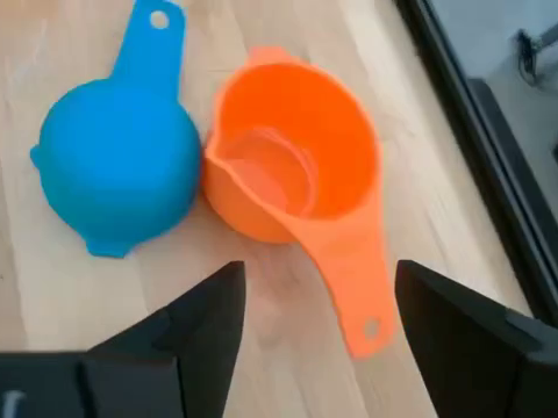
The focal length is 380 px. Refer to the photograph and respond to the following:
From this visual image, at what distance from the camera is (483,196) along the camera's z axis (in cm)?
29.1

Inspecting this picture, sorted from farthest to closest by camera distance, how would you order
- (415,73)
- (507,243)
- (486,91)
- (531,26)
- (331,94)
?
(531,26) > (486,91) > (415,73) > (507,243) > (331,94)

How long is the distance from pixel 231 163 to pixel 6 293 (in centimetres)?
11.8

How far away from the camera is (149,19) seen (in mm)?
209

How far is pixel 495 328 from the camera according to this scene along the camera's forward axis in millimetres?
65

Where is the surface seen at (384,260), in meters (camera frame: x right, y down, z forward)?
(0.049, 0.024, 0.175)

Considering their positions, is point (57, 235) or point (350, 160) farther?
point (350, 160)

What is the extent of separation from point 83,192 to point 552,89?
9.120 feet

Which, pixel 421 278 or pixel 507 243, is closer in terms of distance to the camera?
pixel 421 278

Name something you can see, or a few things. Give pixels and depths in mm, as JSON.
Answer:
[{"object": "orange cup", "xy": [293, 164], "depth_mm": 221}, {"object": "light blue cup", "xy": [120, 164], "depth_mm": 150}]

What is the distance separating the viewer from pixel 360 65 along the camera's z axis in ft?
0.941

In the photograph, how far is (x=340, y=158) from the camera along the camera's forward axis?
205 millimetres

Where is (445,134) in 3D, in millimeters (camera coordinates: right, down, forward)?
(134, -60, 302)

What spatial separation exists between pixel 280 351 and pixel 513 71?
2489 millimetres

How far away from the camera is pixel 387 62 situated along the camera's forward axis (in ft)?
0.989

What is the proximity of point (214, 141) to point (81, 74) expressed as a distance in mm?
93

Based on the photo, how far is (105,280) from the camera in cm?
16.9

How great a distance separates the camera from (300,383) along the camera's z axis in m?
0.188
